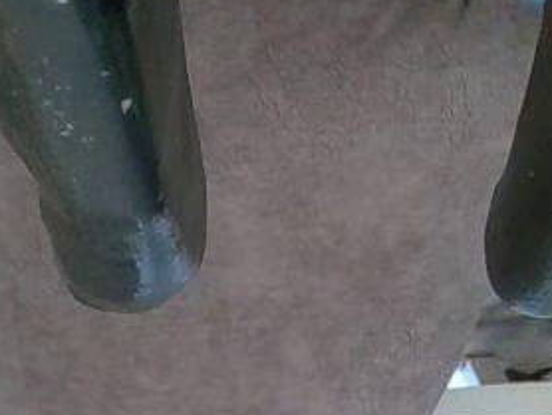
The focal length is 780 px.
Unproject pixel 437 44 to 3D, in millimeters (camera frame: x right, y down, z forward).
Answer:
(58, -57, 284)

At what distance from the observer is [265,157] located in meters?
0.284

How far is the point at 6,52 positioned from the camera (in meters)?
0.057

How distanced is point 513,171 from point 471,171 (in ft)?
0.672

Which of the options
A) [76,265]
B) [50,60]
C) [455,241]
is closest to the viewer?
[50,60]

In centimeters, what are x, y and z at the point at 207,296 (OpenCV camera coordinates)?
(-2.8, 3.7, 31.6)

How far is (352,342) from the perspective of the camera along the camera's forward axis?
335 millimetres

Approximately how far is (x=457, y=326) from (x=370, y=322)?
50 mm

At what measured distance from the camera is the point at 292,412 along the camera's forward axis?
1.173 feet

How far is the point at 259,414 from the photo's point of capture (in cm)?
35.6

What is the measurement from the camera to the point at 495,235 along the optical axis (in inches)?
4.11

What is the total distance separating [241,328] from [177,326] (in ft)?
0.088

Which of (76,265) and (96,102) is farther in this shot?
(76,265)

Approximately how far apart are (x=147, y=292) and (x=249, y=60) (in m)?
0.192

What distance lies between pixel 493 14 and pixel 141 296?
237 millimetres

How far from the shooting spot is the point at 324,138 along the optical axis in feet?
0.926

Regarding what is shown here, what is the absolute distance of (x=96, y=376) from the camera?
355 mm

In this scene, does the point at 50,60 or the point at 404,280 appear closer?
the point at 50,60

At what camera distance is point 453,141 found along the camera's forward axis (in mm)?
293

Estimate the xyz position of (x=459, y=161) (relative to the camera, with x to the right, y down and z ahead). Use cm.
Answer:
(6.9, -1.7, 29.7)

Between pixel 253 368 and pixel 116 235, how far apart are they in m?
0.268

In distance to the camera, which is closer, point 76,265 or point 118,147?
point 118,147

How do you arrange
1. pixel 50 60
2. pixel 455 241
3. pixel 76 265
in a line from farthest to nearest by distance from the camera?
1. pixel 455 241
2. pixel 76 265
3. pixel 50 60
